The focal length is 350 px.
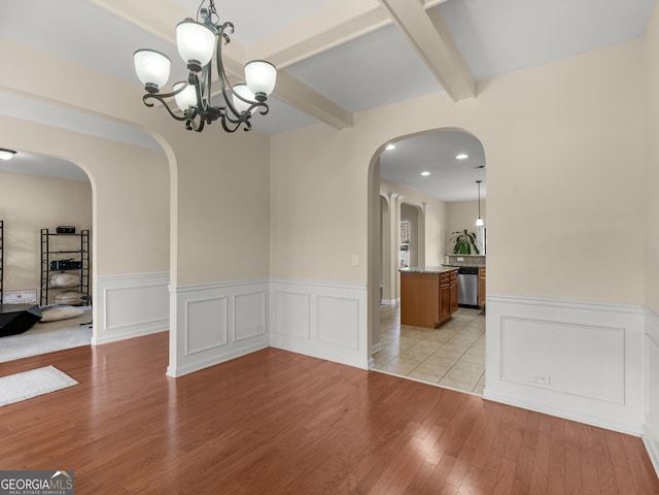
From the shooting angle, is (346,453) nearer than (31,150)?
Yes

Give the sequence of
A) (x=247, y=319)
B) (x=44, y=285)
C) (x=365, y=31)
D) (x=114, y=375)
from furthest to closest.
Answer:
1. (x=44, y=285)
2. (x=247, y=319)
3. (x=114, y=375)
4. (x=365, y=31)

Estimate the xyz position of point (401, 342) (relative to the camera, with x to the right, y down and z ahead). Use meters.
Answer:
(0.98, 1.30, 4.73)

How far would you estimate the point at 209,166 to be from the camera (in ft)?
12.6

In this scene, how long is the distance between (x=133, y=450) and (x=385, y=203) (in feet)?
20.8

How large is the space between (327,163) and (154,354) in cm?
311

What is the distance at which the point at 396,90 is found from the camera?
10.6 feet

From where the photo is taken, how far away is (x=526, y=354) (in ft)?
9.30

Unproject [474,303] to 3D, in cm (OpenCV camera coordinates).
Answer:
(311, 121, 743)

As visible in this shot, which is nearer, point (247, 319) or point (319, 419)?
point (319, 419)

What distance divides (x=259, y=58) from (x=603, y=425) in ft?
12.2

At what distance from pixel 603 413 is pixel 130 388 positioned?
390 centimetres

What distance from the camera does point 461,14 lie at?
2.18 metres

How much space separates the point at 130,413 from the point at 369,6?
3.33 m

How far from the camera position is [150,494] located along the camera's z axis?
183 cm

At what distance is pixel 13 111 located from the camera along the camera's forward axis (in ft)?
12.1

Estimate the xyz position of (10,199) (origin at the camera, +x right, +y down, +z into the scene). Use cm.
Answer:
(-625, -94, 677)

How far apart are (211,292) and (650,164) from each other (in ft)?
12.8

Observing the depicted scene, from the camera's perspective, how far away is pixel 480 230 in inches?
417

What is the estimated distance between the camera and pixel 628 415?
8.03 ft

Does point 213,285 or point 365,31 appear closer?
point 365,31

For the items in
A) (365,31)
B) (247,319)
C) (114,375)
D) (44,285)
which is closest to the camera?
(365,31)

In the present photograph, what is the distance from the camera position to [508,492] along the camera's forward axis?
6.11 ft
